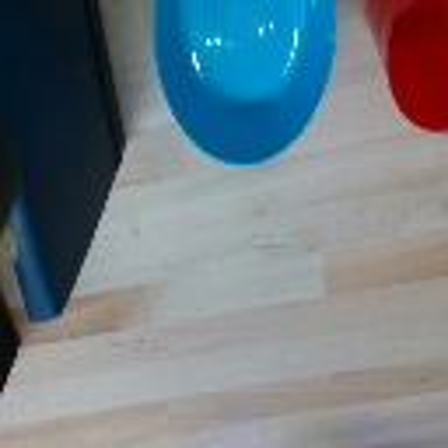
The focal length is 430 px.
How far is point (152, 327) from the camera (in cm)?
40.8
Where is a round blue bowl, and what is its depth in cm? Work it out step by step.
Location: (246, 71)
Endpoints: (162, 82), (327, 82)
Size in the image = 327 - 162 = 165 px
True size ≈ 11.2 cm
Depth = focal length · true size / size in the image = 430 · 11.2 / 165 = 29.2 cm
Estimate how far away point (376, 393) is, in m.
0.44
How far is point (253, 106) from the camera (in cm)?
32.3
